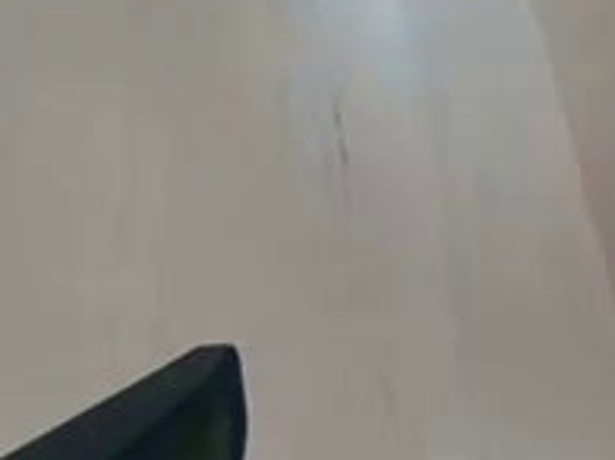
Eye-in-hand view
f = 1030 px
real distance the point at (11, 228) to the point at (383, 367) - 11.1 cm
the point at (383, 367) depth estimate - 27.4 cm
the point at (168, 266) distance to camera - 29.4 cm
